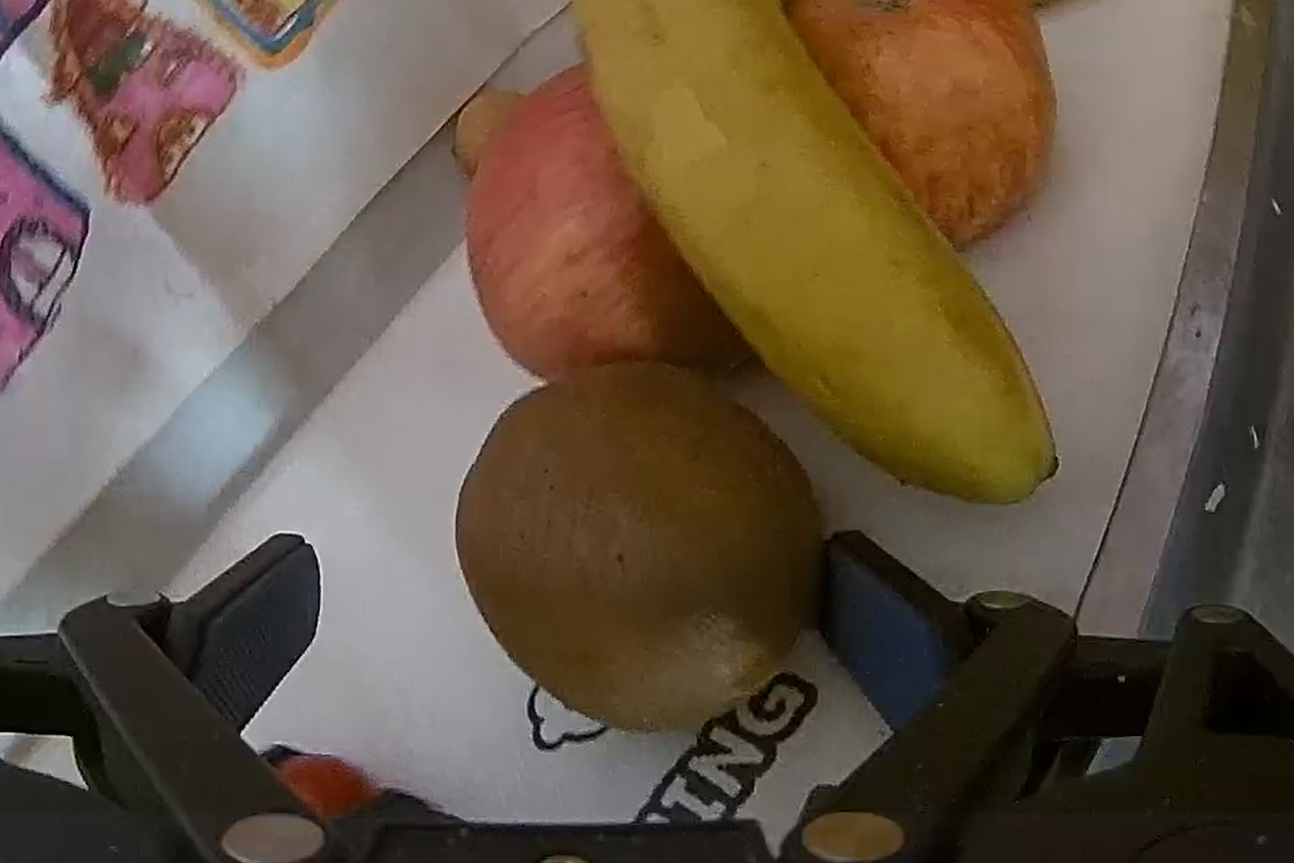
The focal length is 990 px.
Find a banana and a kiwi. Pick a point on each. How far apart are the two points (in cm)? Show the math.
Banana: at (748, 155), depth: about 13.1 cm
Kiwi: at (637, 525), depth: about 13.6 cm
Offset across the image: about 5.3 cm
Depth offset = 13.6 - 13.1 = 0.5 cm
Total distance = sqrt(offset across the image^2 + depth offset^2) = sqrt(5.3^2 + 0.5^2) = 5.3 cm
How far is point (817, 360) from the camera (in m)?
0.13
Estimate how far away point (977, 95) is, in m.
0.17
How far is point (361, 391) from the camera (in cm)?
27.6
